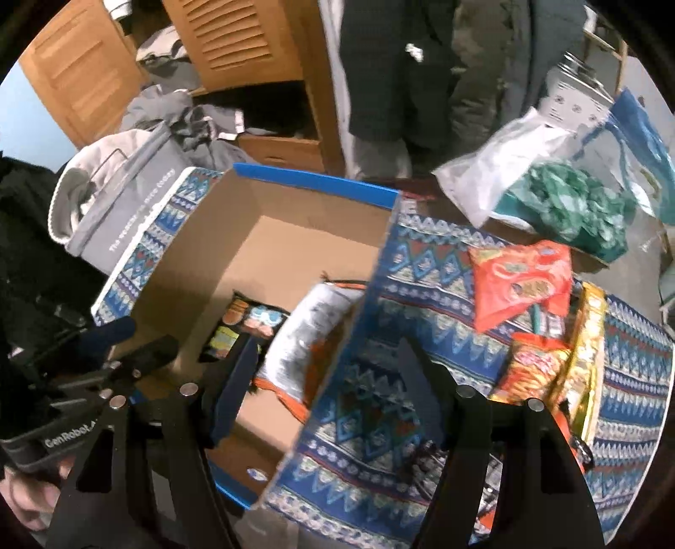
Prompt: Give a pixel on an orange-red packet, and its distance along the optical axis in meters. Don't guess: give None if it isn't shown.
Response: (536, 367), 0.185m

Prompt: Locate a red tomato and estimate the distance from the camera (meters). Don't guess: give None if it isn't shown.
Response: None

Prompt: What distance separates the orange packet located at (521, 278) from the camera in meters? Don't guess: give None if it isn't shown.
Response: 0.241m

